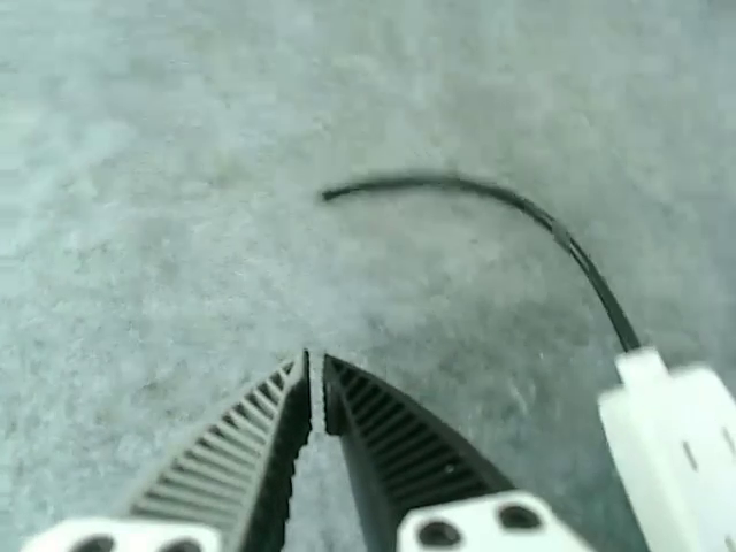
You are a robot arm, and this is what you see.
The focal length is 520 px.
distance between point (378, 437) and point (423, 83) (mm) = 133
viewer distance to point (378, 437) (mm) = 94
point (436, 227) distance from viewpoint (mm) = 168
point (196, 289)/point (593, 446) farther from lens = point (196, 289)
